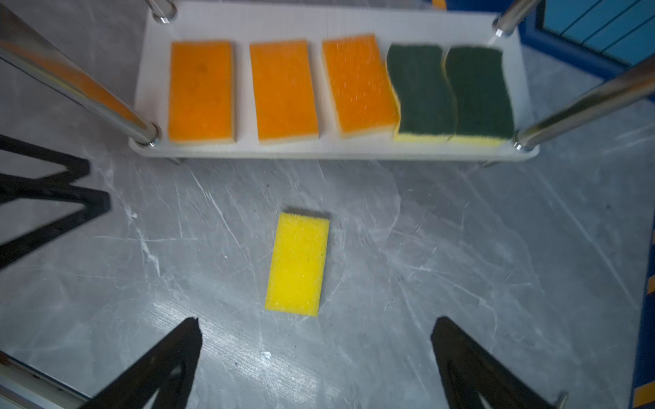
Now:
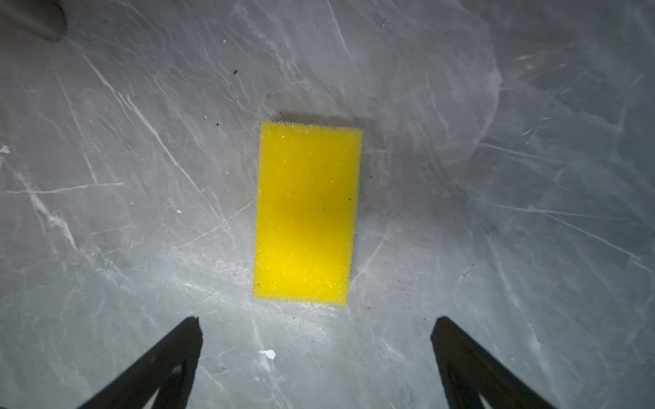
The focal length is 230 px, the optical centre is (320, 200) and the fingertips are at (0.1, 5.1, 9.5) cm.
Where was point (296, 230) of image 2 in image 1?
[292, 270]
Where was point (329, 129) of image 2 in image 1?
[313, 218]
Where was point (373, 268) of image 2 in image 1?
[334, 298]
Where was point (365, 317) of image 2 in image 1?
[329, 331]
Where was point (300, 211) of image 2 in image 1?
[295, 260]
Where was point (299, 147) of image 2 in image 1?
[297, 225]
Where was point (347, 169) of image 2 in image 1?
[321, 239]
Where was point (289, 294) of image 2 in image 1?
[285, 308]
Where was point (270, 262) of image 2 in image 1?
[276, 288]
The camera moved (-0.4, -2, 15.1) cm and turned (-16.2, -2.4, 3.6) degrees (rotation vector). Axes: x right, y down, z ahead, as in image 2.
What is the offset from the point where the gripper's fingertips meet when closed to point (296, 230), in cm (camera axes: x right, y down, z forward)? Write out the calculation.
Same point in image 1: (292, 270)
Lens distortion: small, but non-square pixels can throw off triangulation
Estimated depth ~ 16.3 cm
Right of the camera = (x - centre x) * depth / focal length = (296 - 320) * 16.3 / 230 = -1.7 cm
Down from the camera = (y - centre y) * depth / focal length = (230 - 200) * 16.3 / 230 = 2.1 cm
From the fingertips = (right, down, depth) - fingertips = (-1.7, 2.1, 16.3) - (0.1, 5.1, 9.5) = (-1.8, -3.0, 6.8) cm
Between the fingers? no
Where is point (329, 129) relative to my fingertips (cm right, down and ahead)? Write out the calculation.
Same point in image 1: (313, 218)
Lens distortion: small, but non-square pixels can throw off triangulation
Estimated depth ~ 15.7 cm
Right of the camera ~ 0.6 cm
Down from the camera ~ -4.5 cm
From the fingertips = (right, down, depth) - fingertips = (0.6, -4.5, 15.7) - (0.1, 5.1, 9.5) = (0.5, -9.6, 6.2) cm
Between the fingers? no
